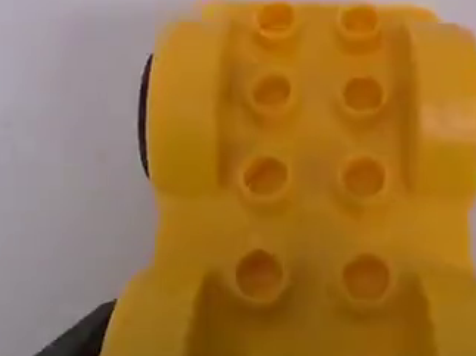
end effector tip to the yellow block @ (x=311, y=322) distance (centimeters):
1.8
